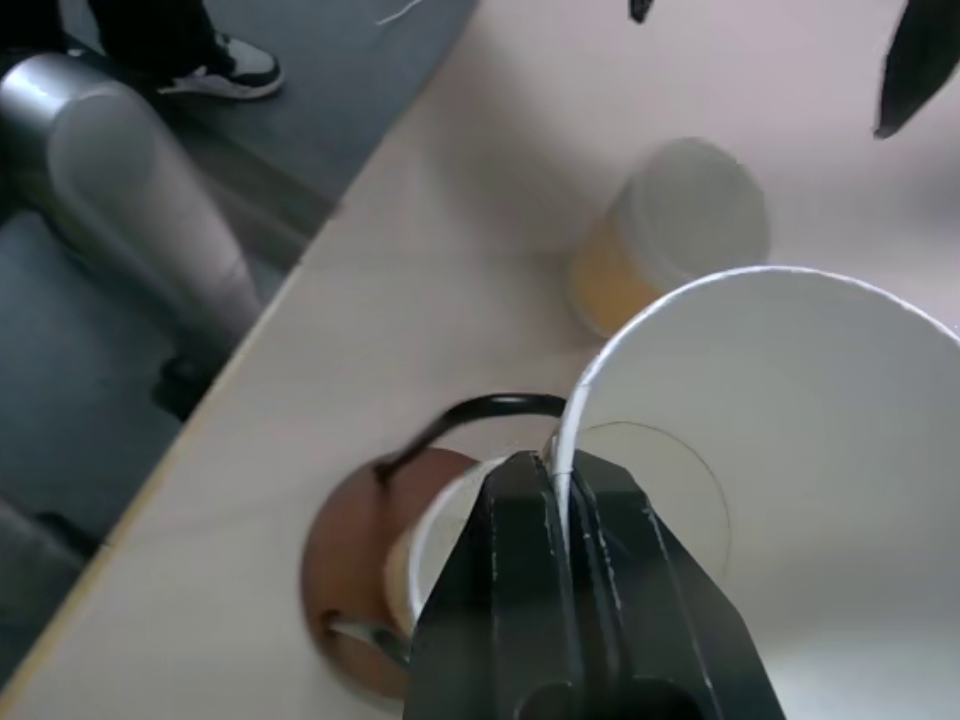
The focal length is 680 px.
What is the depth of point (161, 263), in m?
0.463
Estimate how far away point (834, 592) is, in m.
0.123
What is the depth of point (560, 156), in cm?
37.3
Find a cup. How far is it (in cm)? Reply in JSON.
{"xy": [648, 251], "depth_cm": 27.4}
